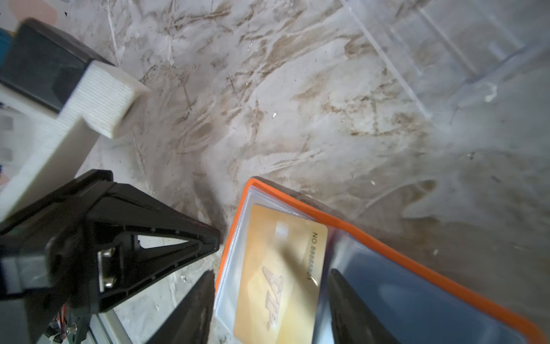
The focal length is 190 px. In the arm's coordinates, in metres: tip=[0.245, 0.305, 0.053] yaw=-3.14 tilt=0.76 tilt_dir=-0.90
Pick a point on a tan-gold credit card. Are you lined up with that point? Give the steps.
Tan-gold credit card: at (285, 239)
Going straight down, the gripper lands at: (288, 266)
Error right in the image ~ -0.002 m
Error up in the image ~ 0.014 m
Image right, in the arm's axes = (cos(yaw), sin(yaw)) = (cos(-3.14), sin(-3.14)) = (-1.000, -0.002)
Image up, in the arm's axes = (-sin(yaw), cos(yaw)) = (0.002, -1.000)
Move = error right * image right + error up * image up = -0.002 * (-1.000, -0.002) + 0.014 * (0.002, -1.000) = (0.002, -0.014) m
Target = tip + move = (0.245, 0.305) + (0.002, -0.014) = (0.247, 0.291) m
Length of the move = sqrt(0.002**2 + (-0.014)**2) = 0.014 m
Lined up (within 0.02 m)? 0.014 < 0.02, so yes
